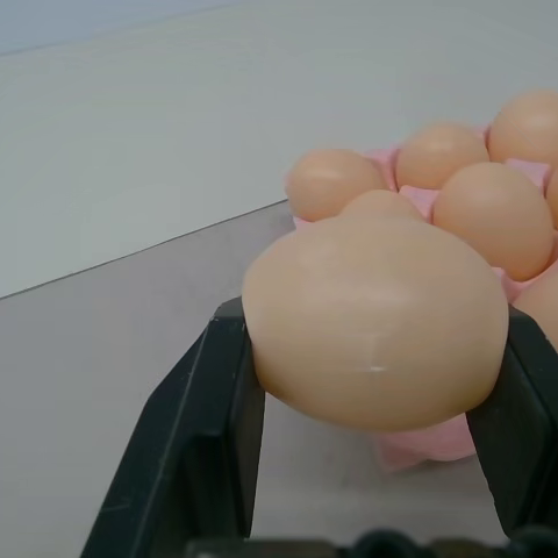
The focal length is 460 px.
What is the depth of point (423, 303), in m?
0.070
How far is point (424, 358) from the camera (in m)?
0.068
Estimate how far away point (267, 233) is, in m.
0.218
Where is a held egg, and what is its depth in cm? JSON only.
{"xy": [376, 321], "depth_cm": 6.9}
